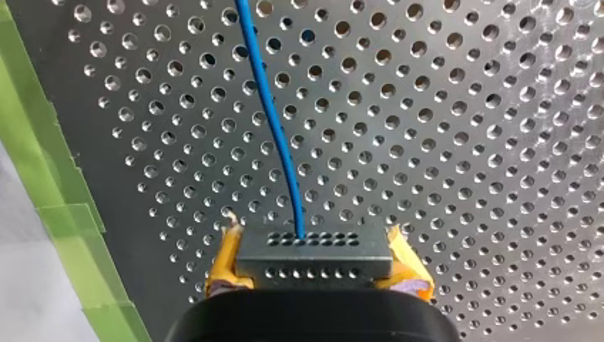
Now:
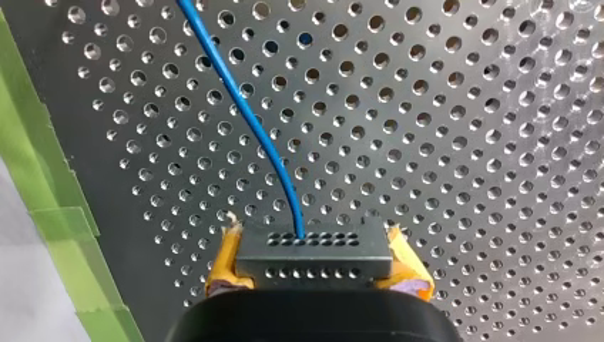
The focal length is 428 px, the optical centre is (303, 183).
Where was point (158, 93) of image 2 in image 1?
[163, 90]
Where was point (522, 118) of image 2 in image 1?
[522, 114]
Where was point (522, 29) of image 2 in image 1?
[522, 25]
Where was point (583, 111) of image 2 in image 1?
[583, 106]
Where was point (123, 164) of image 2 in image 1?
[128, 161]
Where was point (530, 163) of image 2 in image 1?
[531, 158]
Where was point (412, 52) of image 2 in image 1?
[413, 48]
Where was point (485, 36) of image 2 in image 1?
[485, 32]
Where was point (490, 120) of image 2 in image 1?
[491, 115]
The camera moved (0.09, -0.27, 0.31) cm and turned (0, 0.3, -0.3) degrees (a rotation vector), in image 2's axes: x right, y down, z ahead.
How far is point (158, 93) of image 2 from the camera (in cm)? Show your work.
Match in image 1: (163, 90)
Lens distortion: small
Corrected for the turn = (163, 90) rotated by (0, -0.3, 0.3) degrees = (161, 89)
Parallax in y = 89 - 93 = -4 px, too small to triangulate
Estimated depth ≈ 25.9 cm
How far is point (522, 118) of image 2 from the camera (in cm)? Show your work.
Match in image 1: (522, 114)
Lens distortion: small
Corrected for the turn = (522, 114) rotated by (0, -0.3, 0.3) degrees = (520, 115)
Parallax in y = 115 - 118 = -3 px, too small to triangulate
Estimated depth ≈ 26.1 cm
